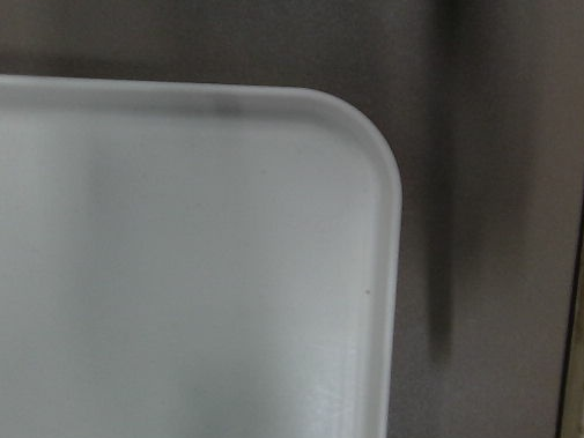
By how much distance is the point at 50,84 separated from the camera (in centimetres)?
18.0

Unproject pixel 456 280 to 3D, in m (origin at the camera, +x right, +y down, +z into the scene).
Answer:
(0.058, 0.022, 0.186)

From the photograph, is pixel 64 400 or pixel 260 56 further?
pixel 64 400

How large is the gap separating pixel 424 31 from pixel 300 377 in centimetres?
12.7

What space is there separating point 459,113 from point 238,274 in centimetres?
9.4

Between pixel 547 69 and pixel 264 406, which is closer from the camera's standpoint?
pixel 547 69

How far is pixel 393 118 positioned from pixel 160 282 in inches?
3.88

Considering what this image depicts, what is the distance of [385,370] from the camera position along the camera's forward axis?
0.192 m

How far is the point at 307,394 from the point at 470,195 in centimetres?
9.1

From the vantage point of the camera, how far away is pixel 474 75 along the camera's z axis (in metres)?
0.175

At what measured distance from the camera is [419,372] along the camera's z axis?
19.2 cm

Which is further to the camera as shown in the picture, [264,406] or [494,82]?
[264,406]

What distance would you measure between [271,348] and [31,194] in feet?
0.321

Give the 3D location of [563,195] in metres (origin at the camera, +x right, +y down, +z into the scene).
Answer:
(0.094, -0.008, 0.180)

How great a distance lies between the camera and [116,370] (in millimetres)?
195

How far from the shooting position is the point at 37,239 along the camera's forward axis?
0.189 meters

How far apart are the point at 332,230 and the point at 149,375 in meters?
0.083

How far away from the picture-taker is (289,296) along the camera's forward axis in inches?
7.43

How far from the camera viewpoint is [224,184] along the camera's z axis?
0.184 meters

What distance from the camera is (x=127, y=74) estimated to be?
0.586ft

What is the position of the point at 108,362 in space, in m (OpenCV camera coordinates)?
(-0.065, 0.051, 0.195)
